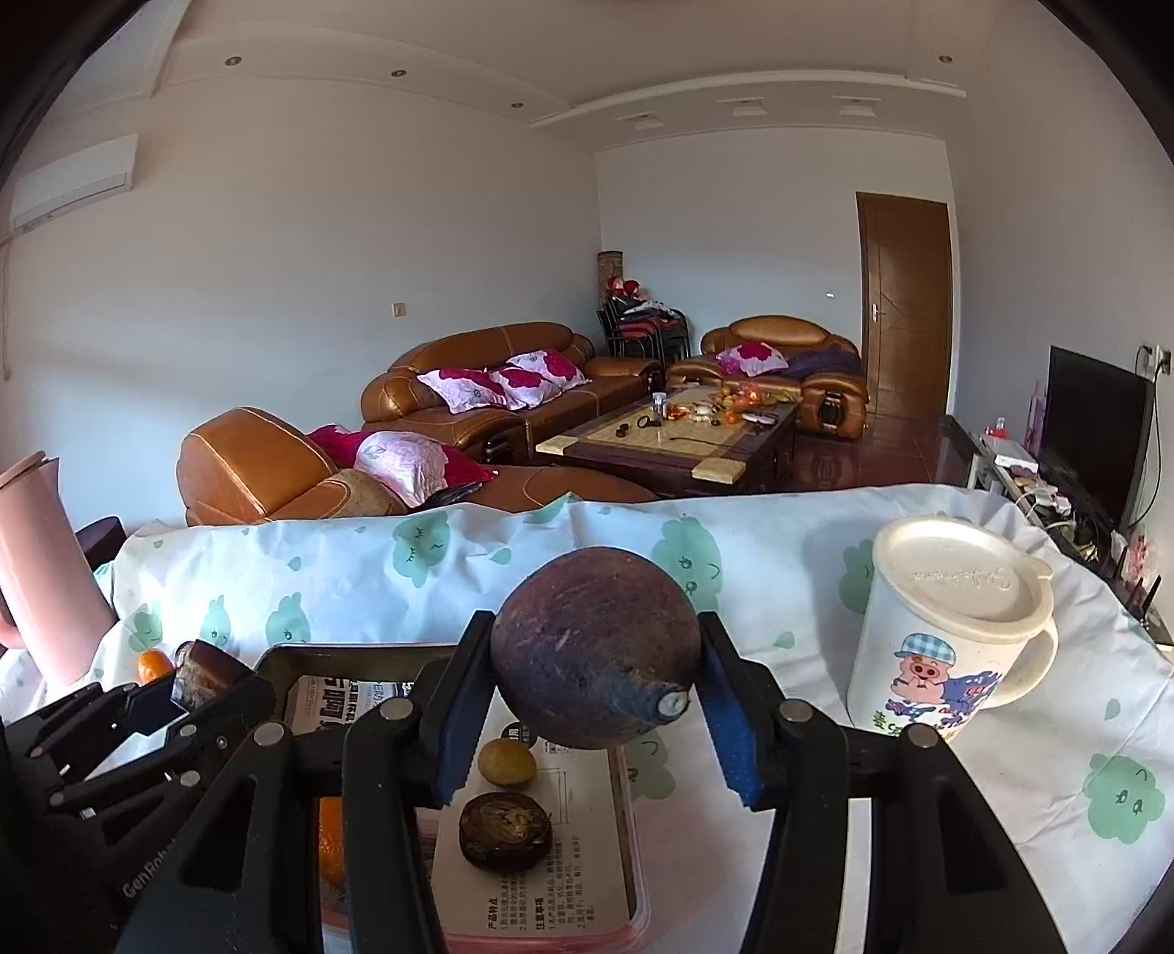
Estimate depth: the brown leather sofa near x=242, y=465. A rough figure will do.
The depth is 96 centimeters.
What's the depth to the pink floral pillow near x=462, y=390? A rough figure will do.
I'd estimate 230 centimeters.
